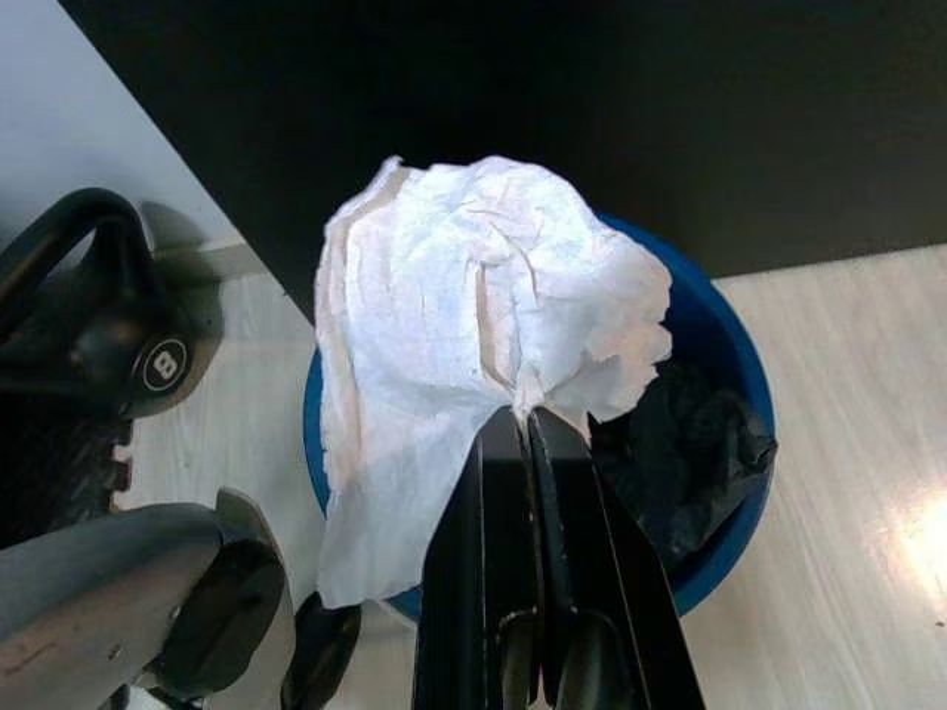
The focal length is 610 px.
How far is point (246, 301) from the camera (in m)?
0.743
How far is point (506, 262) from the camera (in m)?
0.125
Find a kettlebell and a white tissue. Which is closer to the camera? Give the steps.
Kettlebell: at (96, 339), depth ~ 59.6 cm
White tissue: at (475, 289), depth ~ 12.3 cm
Comparison: 12.3 < 59.6
Answer: white tissue
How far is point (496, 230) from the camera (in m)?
0.128
